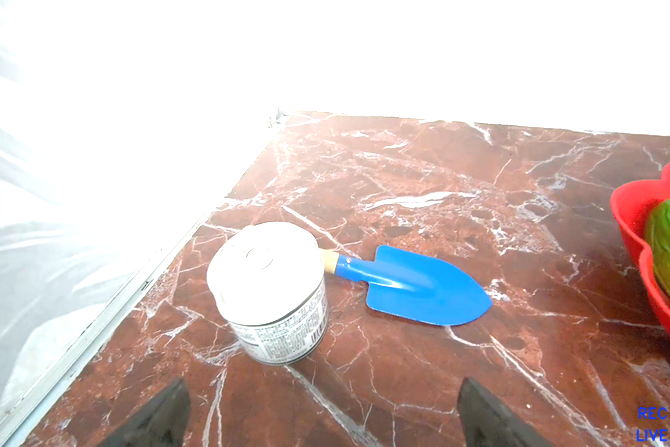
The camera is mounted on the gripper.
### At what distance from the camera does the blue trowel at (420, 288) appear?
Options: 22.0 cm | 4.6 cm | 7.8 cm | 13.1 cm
22.0 cm

